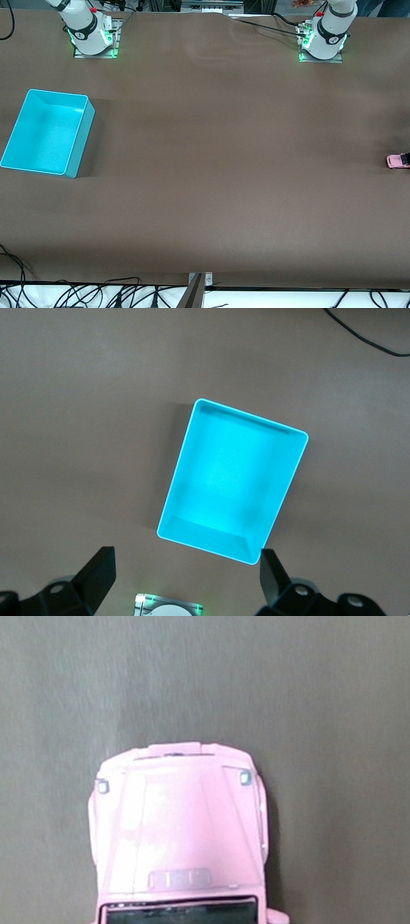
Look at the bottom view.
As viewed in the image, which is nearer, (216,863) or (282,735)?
(216,863)

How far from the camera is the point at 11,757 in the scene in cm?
17.2

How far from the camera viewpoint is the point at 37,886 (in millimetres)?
170

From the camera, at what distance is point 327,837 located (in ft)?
0.543

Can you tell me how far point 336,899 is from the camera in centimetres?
16.5

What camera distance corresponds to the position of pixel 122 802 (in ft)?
0.461

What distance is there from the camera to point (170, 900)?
129 mm

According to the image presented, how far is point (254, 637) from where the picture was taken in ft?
0.553

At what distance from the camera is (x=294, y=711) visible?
0.549ft

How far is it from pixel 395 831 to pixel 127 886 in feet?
0.296

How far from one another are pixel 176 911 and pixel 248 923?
0.019m

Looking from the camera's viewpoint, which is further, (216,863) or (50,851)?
(50,851)

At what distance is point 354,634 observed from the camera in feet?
0.548

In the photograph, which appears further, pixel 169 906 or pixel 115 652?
pixel 115 652

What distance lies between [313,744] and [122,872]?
0.075 meters

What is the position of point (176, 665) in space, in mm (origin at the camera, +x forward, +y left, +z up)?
(170, 9, 33)

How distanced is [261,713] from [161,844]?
0.058m

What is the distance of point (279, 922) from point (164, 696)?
8.3 cm

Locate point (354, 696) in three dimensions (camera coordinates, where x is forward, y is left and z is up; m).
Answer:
(0.166, -0.048, 0.023)

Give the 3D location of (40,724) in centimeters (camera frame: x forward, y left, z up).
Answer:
(17.2, 5.4, 1.5)

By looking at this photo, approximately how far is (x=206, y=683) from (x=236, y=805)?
0.047 metres
